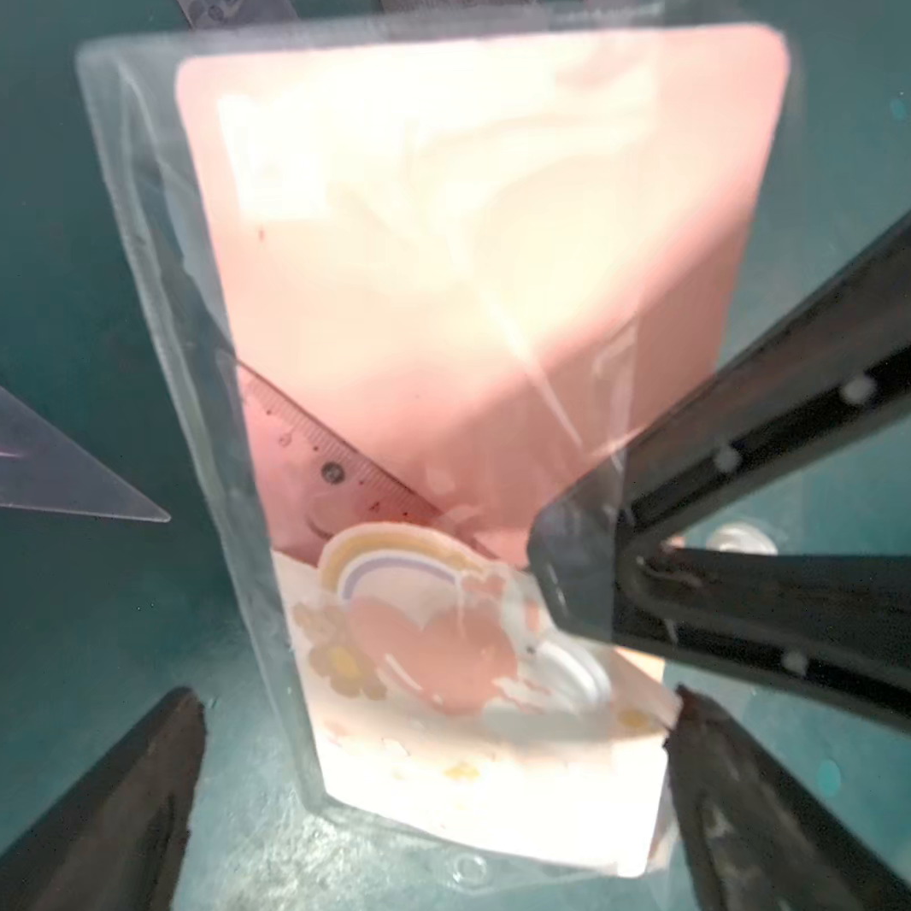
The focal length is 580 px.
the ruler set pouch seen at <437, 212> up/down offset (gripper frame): Up 74 millimetres.
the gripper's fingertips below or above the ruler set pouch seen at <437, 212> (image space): Below.
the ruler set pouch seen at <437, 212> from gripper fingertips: 77 millimetres.
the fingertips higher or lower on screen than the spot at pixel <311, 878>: Higher.
